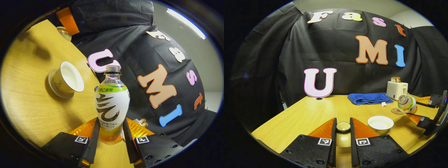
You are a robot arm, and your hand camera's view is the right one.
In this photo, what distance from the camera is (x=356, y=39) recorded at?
1.998 feet

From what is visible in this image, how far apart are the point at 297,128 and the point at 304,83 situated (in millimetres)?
504

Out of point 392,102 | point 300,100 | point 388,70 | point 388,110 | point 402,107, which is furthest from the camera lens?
point 388,70

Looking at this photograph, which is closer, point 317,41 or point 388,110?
point 388,110

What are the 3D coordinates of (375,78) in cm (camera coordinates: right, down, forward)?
(38.5, -6.5, 67.8)

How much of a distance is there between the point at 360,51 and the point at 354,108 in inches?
21.62

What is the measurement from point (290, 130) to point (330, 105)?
0.322 meters

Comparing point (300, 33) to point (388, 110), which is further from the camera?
point (300, 33)

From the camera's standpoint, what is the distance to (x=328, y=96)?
705 mm

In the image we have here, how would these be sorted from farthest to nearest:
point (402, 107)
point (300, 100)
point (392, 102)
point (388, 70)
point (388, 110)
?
1. point (388, 70)
2. point (300, 100)
3. point (392, 102)
4. point (388, 110)
5. point (402, 107)

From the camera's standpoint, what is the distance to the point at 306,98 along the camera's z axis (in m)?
0.610

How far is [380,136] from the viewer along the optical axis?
0.059m

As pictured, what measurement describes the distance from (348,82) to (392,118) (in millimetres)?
513

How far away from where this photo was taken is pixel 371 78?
0.685 metres

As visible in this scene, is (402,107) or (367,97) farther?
(367,97)

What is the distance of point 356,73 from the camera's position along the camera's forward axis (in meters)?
0.684

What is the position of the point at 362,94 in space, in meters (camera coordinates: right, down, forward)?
(0.221, 0.102, 0.627)

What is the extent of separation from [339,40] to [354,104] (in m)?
0.630

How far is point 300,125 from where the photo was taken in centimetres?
23.9

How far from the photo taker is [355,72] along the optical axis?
0.684 meters

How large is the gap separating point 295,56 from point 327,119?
660mm

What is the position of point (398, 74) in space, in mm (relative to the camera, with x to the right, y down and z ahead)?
(678, -120, 650)

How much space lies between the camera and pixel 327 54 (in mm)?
661
